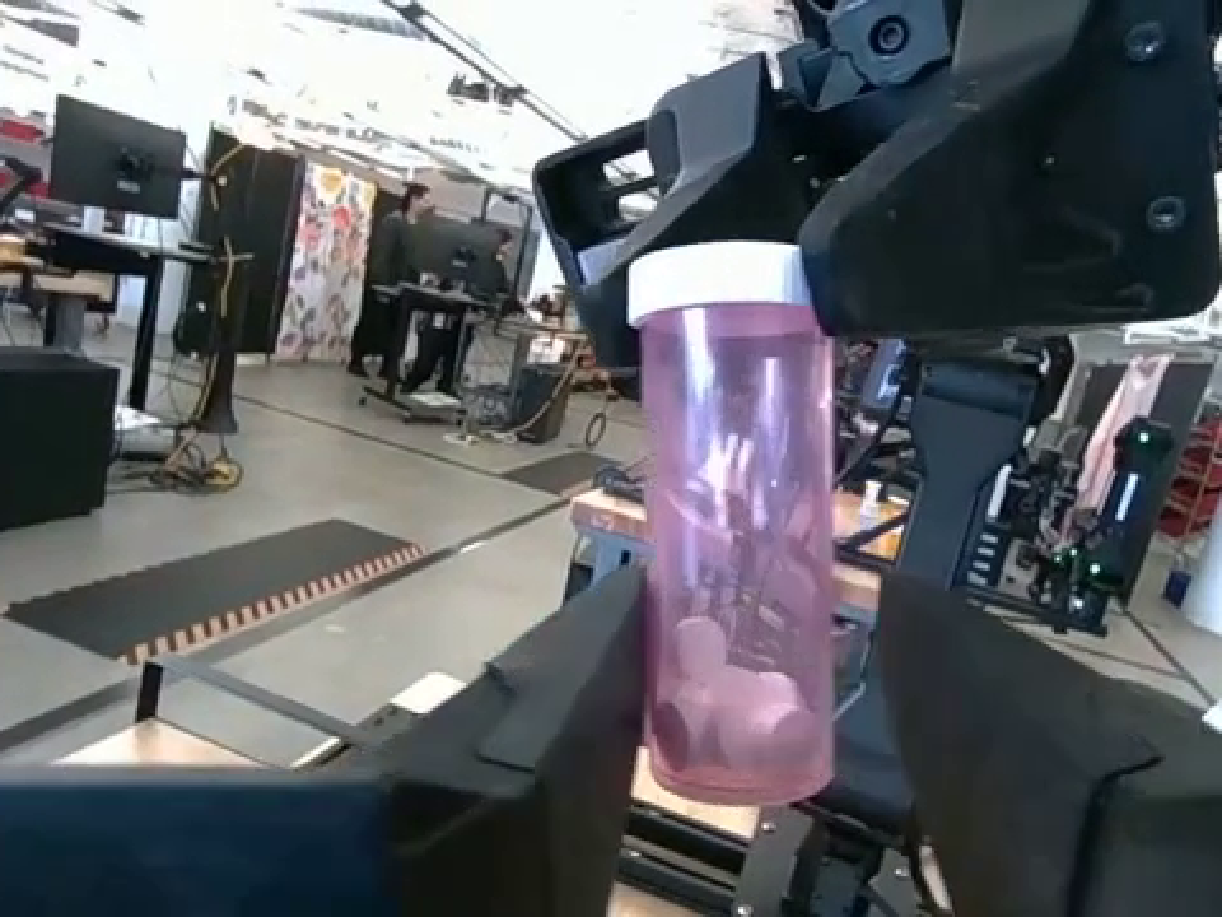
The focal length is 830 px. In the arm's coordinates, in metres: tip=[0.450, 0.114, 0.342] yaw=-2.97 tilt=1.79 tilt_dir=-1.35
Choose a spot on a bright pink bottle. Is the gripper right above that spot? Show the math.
Bright pink bottle: at (739, 533)
Going straight down, the gripper lands at: (779, 609)
Offset right in the picture ≈ -0.008 m
Offset up in the picture ≈ -0.005 m (measured in the arm's xy plane; from this camera angle, the point appears above the landing spot)
Picture right, in the arm's axes = (cos(yaw), sin(yaw)) = (cos(-2.97), sin(-2.97)) = (-0.985, -0.171)
Picture up, in the arm's axes = (-sin(yaw), cos(yaw)) = (0.171, -0.985)
Move = offset right × picture right + offset up × picture up = -0.008 × (-0.985, -0.171) + (-0.005) × (0.171, -0.985) = (0.007, 0.006) m
Goal = tip + move = (0.450, 0.114) + (0.007, 0.006) = (0.457, 0.120) m
Distance to move = √(0.007² + 0.006²) = 0.009 m
Lined up (within 0.02 m)? 0.009 < 0.02, so yes
